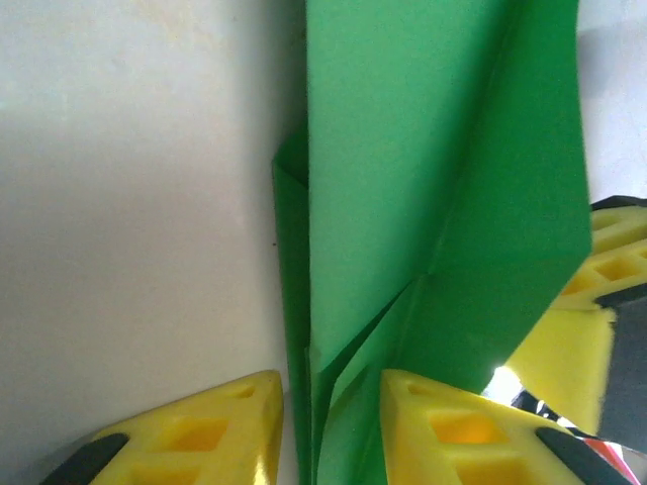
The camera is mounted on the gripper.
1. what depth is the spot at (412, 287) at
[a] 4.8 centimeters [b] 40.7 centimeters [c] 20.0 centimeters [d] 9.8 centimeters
[d] 9.8 centimeters
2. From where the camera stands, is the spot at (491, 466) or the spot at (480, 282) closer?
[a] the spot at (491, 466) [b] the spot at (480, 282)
[a] the spot at (491, 466)
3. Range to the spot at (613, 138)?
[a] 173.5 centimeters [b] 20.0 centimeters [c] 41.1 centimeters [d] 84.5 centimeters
[b] 20.0 centimeters
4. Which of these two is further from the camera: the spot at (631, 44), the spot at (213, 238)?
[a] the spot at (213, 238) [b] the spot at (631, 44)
[b] the spot at (631, 44)
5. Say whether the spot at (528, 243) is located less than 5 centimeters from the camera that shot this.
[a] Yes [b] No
[b] No
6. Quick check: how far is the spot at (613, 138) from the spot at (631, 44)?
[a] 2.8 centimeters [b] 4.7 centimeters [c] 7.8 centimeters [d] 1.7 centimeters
[b] 4.7 centimeters
